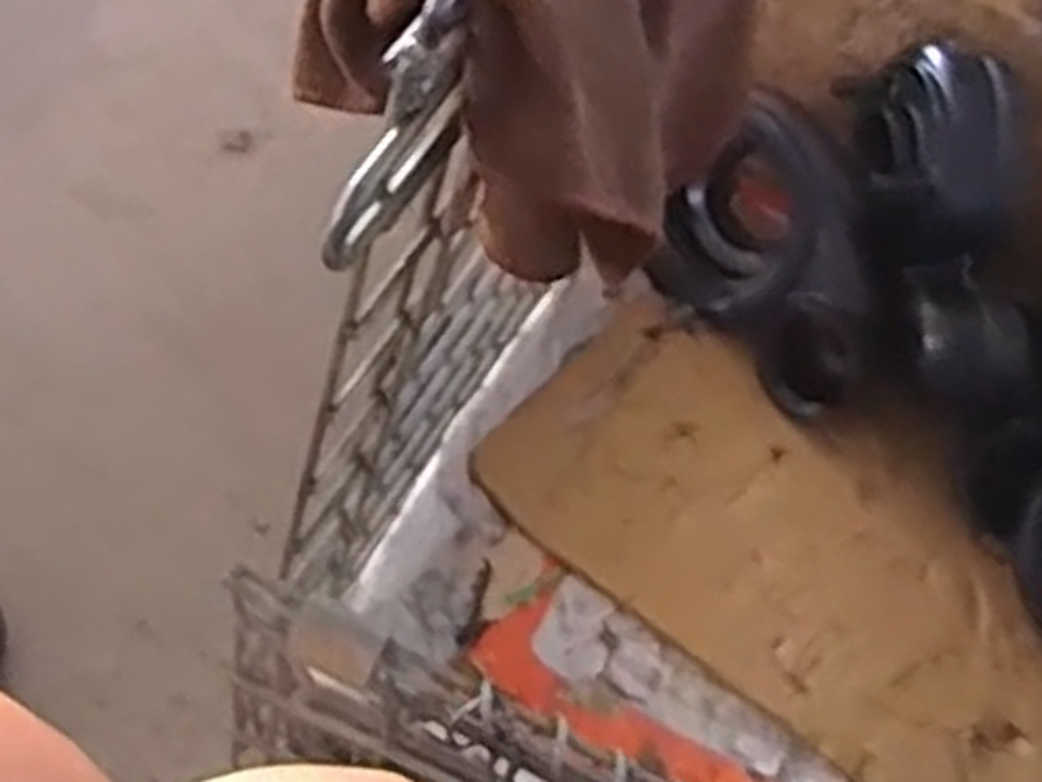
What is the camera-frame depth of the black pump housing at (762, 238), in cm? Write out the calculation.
Edges: (674, 195), (864, 378)
Actual span parallel to the image plane ≈ 17.2 cm
Span in the image = sqrt((864 - 674)^2 + (378 - 195)^2) = 264 px
Focal length ≈ 1360 px
Distance = focal length * actual span / span in the image = 1360 * 17.2 / 264 = 88.6 cm
